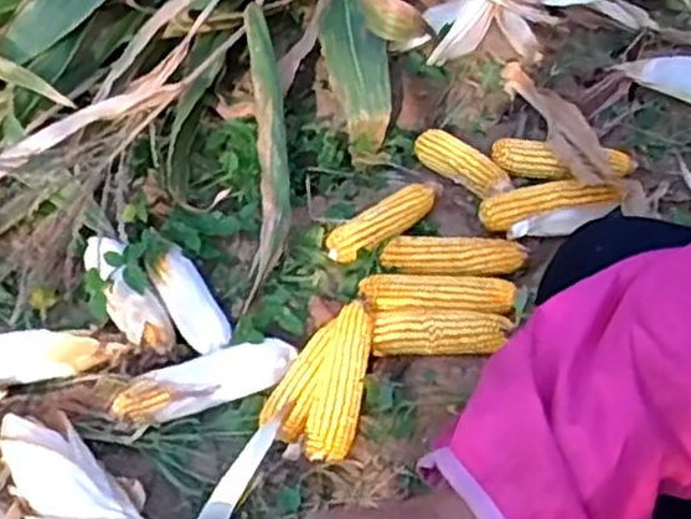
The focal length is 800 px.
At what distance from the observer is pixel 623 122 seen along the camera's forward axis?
108.5cm

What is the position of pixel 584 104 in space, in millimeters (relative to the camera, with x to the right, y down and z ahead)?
(338, -217, 1102)

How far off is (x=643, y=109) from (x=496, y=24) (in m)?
0.30

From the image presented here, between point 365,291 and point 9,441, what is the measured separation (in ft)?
1.34

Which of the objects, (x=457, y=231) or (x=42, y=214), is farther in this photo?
(x=42, y=214)

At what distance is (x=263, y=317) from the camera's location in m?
0.95

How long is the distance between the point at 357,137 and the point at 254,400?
399 millimetres

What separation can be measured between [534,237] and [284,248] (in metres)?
0.31

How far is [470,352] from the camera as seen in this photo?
88.9cm

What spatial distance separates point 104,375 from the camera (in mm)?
967

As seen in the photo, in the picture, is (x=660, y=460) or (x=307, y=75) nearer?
(x=660, y=460)

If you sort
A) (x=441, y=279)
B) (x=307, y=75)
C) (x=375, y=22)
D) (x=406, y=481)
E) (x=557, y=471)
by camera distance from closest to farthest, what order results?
(x=557, y=471), (x=406, y=481), (x=441, y=279), (x=375, y=22), (x=307, y=75)

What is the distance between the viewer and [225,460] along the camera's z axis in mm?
891

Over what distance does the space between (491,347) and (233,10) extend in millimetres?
691

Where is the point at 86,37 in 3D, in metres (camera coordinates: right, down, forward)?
(-0.404, -0.349, 1.286)

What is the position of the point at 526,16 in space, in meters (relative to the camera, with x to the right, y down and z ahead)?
(0.287, -0.383, 1.239)

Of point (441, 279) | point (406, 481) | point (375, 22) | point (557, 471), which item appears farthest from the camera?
point (375, 22)

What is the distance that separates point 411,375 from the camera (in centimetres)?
90.3

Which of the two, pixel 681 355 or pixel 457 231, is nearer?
pixel 681 355

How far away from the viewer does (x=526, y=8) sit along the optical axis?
1238 millimetres

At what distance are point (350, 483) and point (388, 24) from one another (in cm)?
58.5

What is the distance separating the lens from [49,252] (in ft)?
3.74

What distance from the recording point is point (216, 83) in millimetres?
1253
